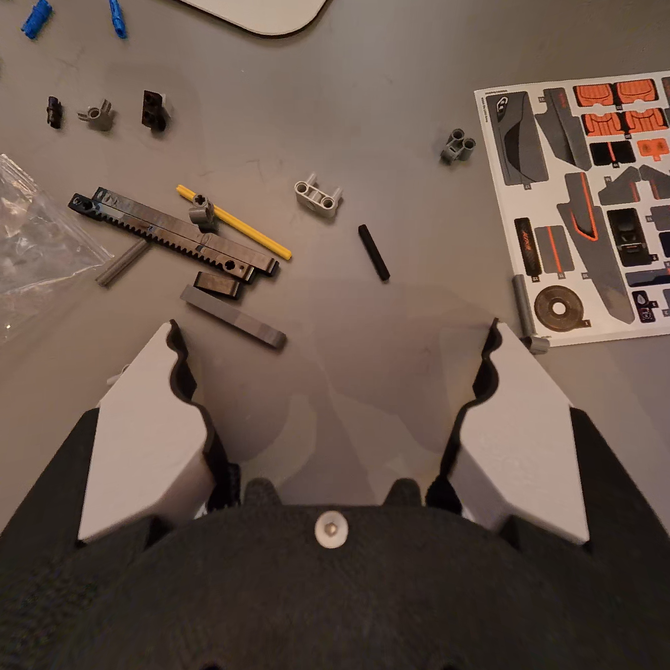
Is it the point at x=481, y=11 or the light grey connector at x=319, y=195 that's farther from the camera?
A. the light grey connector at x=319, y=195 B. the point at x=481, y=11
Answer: B. the point at x=481, y=11
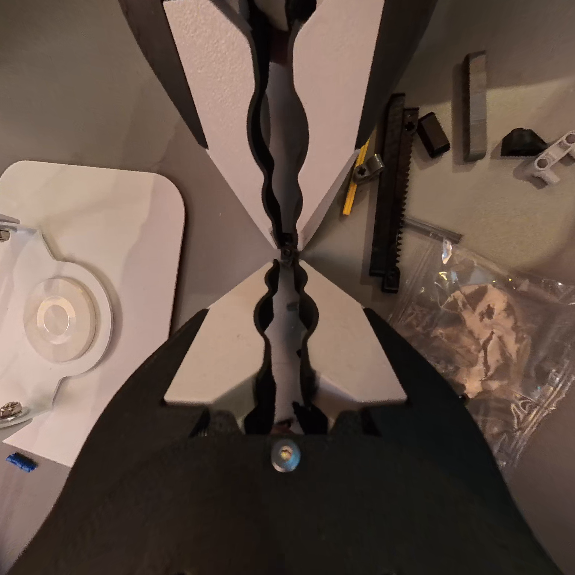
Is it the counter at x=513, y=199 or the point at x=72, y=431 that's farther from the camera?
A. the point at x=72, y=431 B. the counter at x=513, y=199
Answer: A. the point at x=72, y=431
